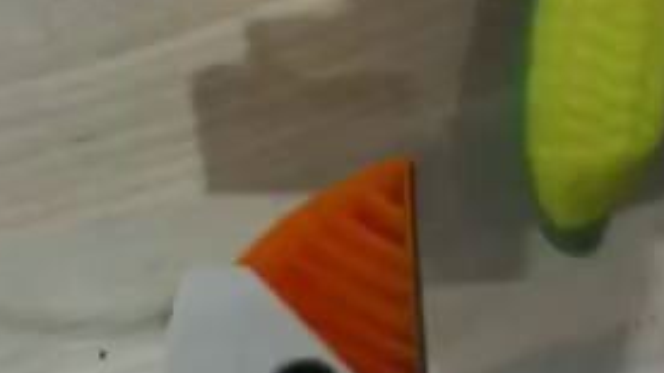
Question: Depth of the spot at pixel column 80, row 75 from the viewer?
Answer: 17.0 cm

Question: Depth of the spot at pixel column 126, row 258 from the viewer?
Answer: 18.9 cm

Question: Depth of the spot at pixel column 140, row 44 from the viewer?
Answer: 16.7 cm

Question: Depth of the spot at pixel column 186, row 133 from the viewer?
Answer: 17.5 cm

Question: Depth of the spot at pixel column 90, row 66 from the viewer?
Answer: 16.9 cm

